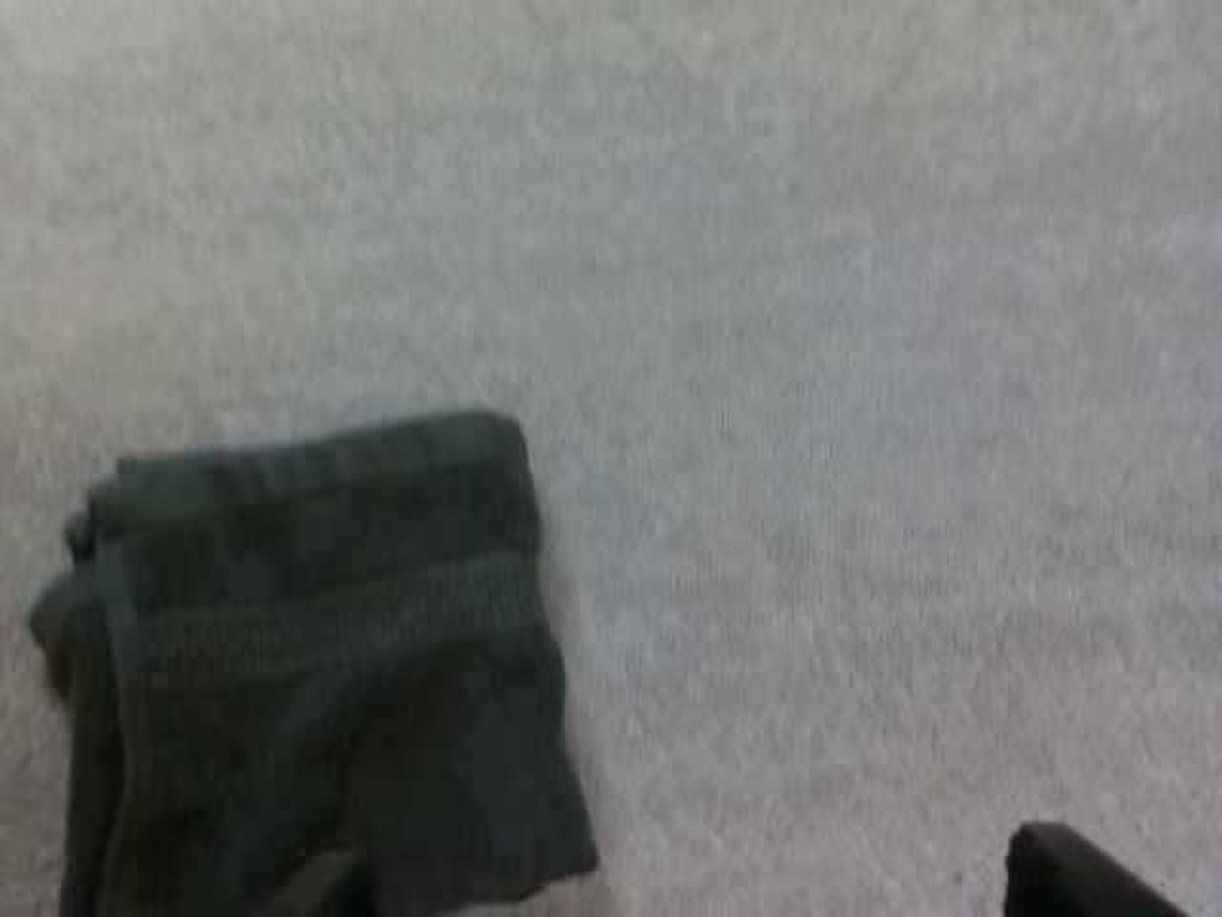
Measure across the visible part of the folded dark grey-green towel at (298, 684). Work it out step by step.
Physical size ≈ 13.5 cm
Edges: (70, 716), (558, 648)
Size in pixels = √((558 - 70)² + (716 - 648)²) = 493 px
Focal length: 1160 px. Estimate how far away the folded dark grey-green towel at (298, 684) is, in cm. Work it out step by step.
Depth = focal length × physical size / size in pixels = 1160 × 13.5 / 493 = 31.8 cm
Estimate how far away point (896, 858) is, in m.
0.35
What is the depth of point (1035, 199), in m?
0.41
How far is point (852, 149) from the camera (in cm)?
40.9
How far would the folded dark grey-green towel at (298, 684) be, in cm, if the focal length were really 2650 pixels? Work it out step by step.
Depth = focal length × physical size / size in pixels = 2650 × 13.5 / 493 = 72.6 cm
